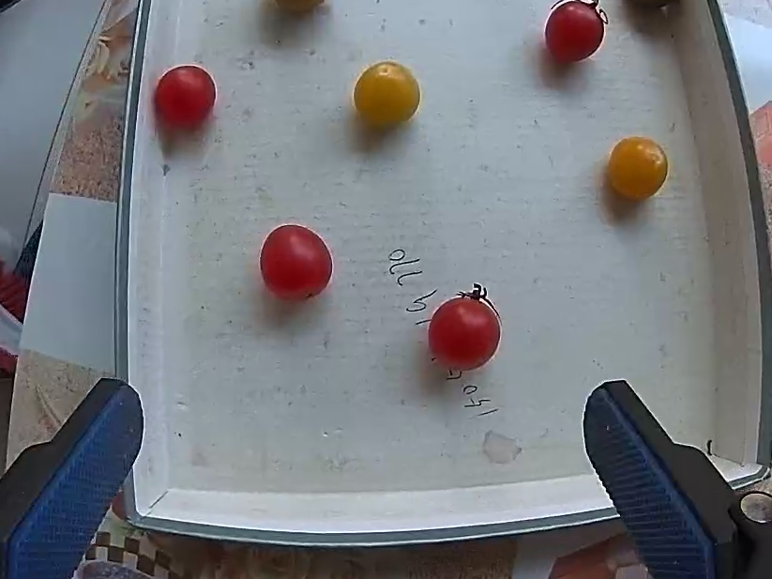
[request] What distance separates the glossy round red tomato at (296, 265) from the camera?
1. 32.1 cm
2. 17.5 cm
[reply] 2
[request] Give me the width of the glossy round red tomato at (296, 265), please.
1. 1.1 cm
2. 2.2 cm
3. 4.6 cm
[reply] 2
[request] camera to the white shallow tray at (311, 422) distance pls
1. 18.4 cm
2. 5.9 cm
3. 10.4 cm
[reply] 1
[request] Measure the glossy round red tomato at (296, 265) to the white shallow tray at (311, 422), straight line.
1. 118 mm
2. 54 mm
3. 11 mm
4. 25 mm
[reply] 2
